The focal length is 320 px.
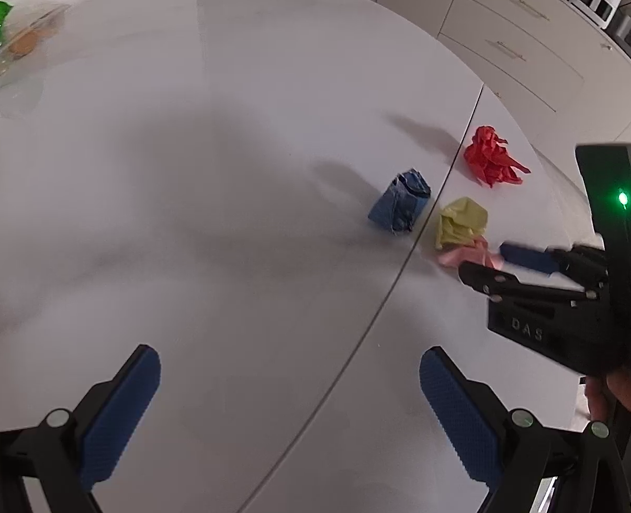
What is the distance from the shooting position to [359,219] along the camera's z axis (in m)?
0.247

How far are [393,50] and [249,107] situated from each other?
253 millimetres

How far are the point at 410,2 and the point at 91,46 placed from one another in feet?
5.634

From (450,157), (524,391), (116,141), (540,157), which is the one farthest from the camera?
(540,157)

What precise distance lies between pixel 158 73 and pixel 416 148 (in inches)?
11.54

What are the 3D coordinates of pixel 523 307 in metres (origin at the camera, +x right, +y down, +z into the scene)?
(0.116, 0.027, 0.151)

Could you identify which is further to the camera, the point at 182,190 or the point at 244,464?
the point at 182,190

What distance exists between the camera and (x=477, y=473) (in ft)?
0.212

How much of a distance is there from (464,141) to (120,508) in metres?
0.450

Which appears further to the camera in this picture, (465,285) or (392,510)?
(465,285)

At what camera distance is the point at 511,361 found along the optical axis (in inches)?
8.66

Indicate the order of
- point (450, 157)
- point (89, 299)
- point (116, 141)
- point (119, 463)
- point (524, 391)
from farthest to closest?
point (450, 157) → point (116, 141) → point (524, 391) → point (89, 299) → point (119, 463)

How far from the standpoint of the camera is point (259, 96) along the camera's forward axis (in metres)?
0.292

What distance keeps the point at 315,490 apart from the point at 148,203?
234mm

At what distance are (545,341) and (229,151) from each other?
0.260m

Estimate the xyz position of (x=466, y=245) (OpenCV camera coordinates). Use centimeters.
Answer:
(11.9, -0.9, 23.5)

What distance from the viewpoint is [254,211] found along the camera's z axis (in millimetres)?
234

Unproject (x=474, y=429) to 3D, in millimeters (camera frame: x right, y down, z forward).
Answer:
(45, 47, 72)

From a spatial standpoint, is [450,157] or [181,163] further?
[450,157]

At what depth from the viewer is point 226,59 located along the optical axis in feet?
1.034

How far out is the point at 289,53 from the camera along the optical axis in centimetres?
33.6

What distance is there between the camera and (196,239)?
21.7cm

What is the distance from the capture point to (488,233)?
0.268 meters
